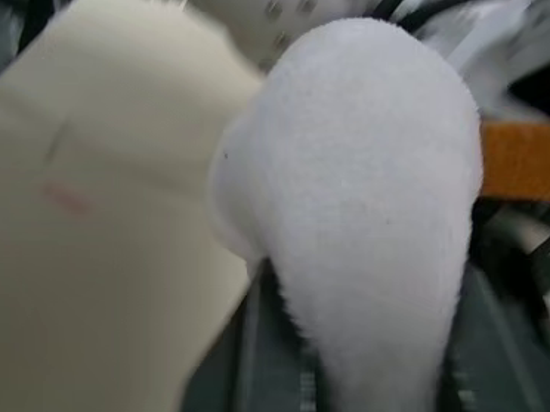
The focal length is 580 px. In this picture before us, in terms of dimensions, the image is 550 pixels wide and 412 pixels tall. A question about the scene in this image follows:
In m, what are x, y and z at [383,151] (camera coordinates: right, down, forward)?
(0.012, -0.006, 0.064)

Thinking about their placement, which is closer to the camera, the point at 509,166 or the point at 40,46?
the point at 509,166

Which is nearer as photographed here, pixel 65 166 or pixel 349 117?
pixel 349 117

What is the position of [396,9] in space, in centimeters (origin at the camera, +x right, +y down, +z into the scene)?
(4.2, -6.8, 20.0)

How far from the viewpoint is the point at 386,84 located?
7.0 centimetres

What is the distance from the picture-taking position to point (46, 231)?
0.21 m

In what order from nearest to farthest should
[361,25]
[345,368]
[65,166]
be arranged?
1. [345,368]
2. [361,25]
3. [65,166]

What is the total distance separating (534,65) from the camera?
4.81 inches

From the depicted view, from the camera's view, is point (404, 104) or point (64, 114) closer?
point (404, 104)

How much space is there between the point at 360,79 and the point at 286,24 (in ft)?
0.46

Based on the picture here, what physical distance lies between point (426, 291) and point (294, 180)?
0.02 meters

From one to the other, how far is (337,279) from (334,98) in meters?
0.02

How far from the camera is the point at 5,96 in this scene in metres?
0.25

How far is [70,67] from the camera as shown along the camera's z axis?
0.943ft

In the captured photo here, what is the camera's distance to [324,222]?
0.204ft

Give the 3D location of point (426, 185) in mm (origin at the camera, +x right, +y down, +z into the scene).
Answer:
(17, -2, 63)

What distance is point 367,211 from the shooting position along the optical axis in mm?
61

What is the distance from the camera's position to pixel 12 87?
258 mm

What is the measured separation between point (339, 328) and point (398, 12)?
0.17 metres

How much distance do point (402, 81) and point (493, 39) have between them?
7.5 centimetres

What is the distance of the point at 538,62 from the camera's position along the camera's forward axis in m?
0.12

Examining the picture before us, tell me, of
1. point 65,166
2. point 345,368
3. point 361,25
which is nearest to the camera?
point 345,368
